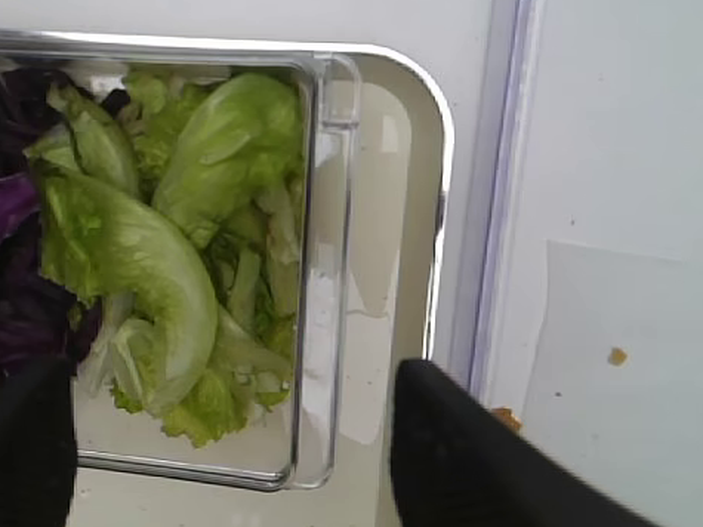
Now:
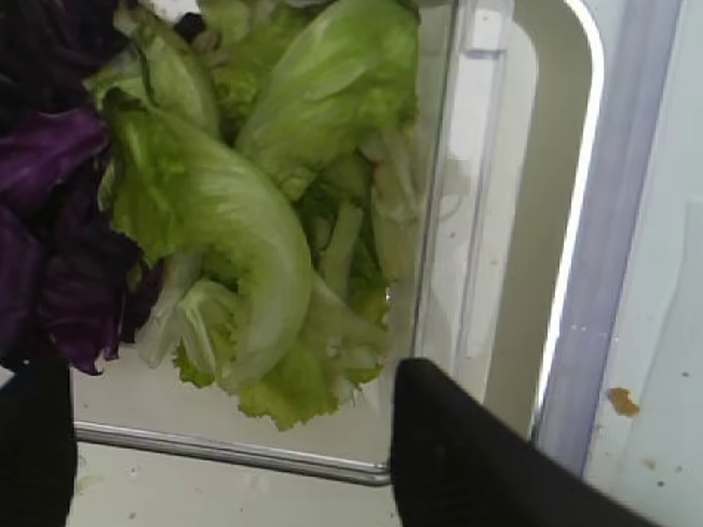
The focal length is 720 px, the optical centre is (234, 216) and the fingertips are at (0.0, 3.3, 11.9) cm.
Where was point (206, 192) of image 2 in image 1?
[124, 243]
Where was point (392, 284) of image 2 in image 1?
[290, 319]
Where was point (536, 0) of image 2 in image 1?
[401, 76]
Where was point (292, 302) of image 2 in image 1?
[200, 335]
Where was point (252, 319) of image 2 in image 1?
[168, 350]
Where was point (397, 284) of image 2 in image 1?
[293, 319]
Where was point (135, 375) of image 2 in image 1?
[79, 403]
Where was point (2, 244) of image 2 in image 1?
out of view
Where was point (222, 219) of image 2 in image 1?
[139, 265]
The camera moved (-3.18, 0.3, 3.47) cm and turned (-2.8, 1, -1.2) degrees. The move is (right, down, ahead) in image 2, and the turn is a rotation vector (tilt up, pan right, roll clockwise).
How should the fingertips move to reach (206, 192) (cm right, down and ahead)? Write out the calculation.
Same point in image 1: (124, 243)
Lens distortion: small
Corrected for the turn = (124, 243) rotated by (2.8, -1, 1.2) degrees = (111, 205)
Disparity in x = 111 - 206 = -95 px
Pixels from centre = 111 - 234 = -123 px
Depth = (focal length × move right - pixels from centre × move ahead) / disparity = (720 × (-3.18) - (-123) × 3.47) / (-95) = (-2289.6 - (-426.81)) / (-95) = -1862.79 / (-95) = 19.6 cm
Right of the camera = (x - centre x) × depth / focal length = (206 - 234) × 19.6 / 720 = -0.8 cm
Down from the camera = (y - centre y) × depth / focal length = (192 - 216) × 19.6 / 720 = -0.7 cm
Offset = (right, down, depth) - fingertips = (-0.8, -0.7, 19.6) - (0.0, 3.3, 11.9) = (-0.8, -4.0, 7.7) cm
Would the fingertips close on that exact spot? no
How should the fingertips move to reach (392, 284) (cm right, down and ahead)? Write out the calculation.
Same point in image 1: (290, 319)
Lens distortion: small
Corrected for the turn = (290, 319) rotated by (2.8, -1, 1.2) degrees = (275, 284)
Disparity in x = 275 - 392 = -117 px
Pixels from centre = 275 - 234 = 41 px
Depth = (focal length × move right - pixels from centre × move ahead) / disparity = (720 × (-3.18) - 41 × 3.47) / (-117) = (-2289.6 - 142.27) / (-117) = -2431.87 / (-117) = 20.8 cm
Right of the camera = (x - centre x) × depth / focal length = (392 - 234) × 20.8 / 720 = 4.6 cm
Down from the camera = (y - centre y) × depth / focal length = (284 - 216) × 20.8 / 720 = 2.0 cm
Offset = (right, down, depth) - fingertips = (4.6, 2.0, 20.8) - (0.0, 3.3, 11.9) = (4.6, -1.3, 8.9) cm
Would the fingertips close on that exact spot? no
